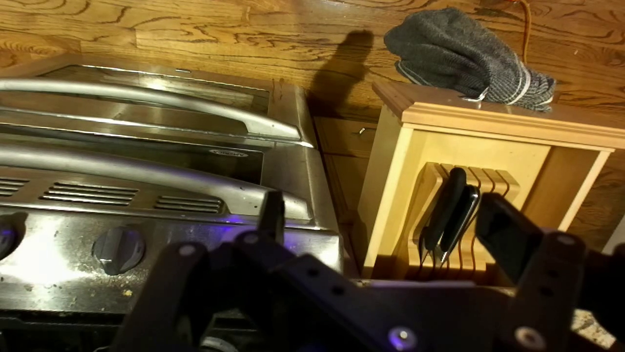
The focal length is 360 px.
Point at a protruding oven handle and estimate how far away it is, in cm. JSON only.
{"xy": [261, 125], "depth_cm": 71.3}
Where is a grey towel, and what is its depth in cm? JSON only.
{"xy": [454, 55], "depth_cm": 53.3}
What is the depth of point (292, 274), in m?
0.091
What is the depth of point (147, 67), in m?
1.098
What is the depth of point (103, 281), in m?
0.374
